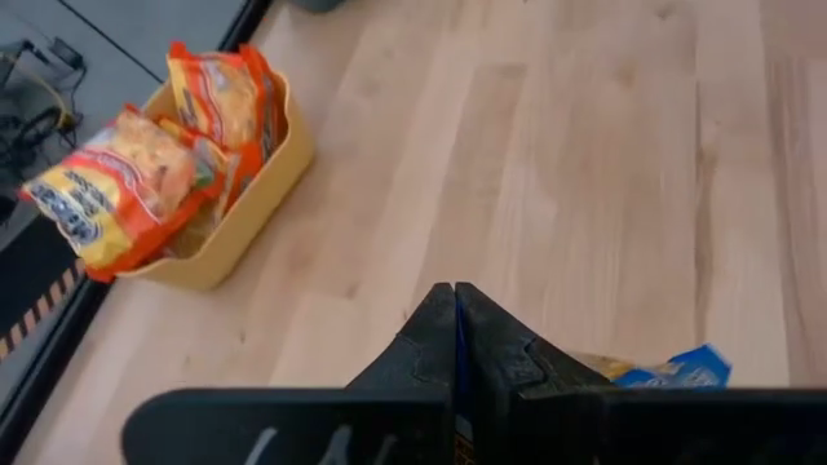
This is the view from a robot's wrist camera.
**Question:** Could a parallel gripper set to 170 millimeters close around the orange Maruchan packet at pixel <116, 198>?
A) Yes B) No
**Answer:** A

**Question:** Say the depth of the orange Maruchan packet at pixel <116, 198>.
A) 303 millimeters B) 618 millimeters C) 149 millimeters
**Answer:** A

